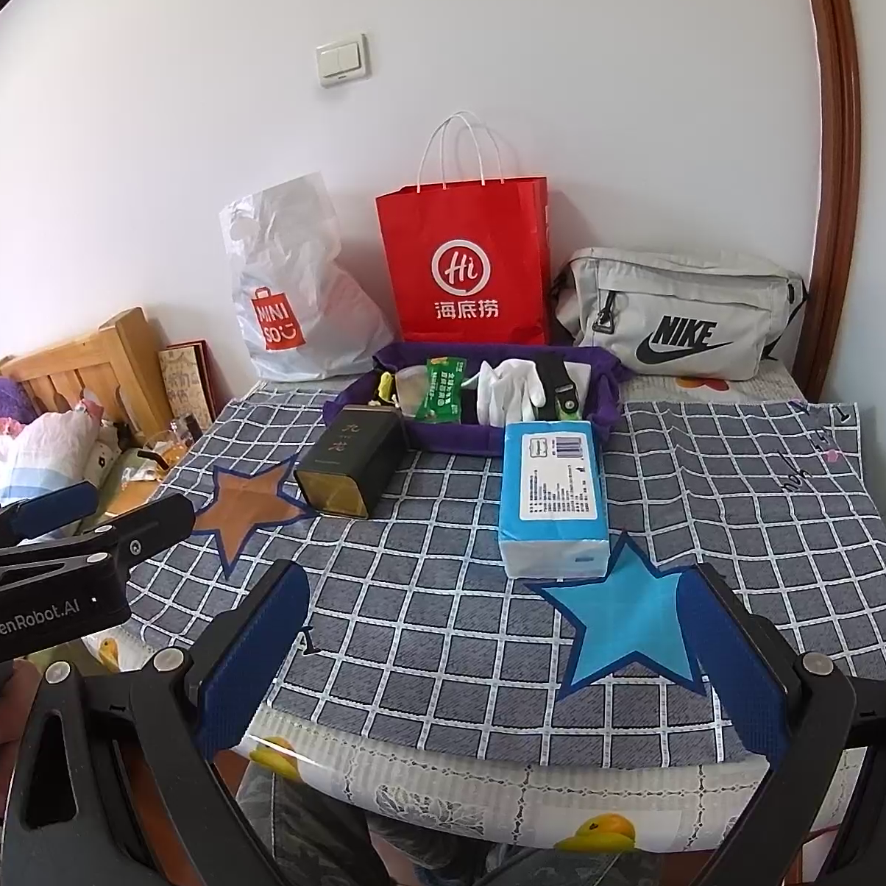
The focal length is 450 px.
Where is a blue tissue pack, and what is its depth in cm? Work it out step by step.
Pixel: (551, 535)
Edge pixels: (500, 501), (604, 499)
Size in pixels = sqrt((604 - 500)**2 + (501 - 499)**2) = 104 px
Real size ~ 8.8 cm
Depth = focal length * real size / size in pixels = 450 * 8.8 / 104 = 38.1 cm
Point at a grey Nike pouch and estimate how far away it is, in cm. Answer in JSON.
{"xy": [706, 316], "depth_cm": 57.0}
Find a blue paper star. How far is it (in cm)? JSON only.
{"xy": [625, 618], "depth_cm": 33.5}
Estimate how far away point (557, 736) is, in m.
0.261
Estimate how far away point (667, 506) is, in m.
0.425
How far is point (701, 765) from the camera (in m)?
0.229
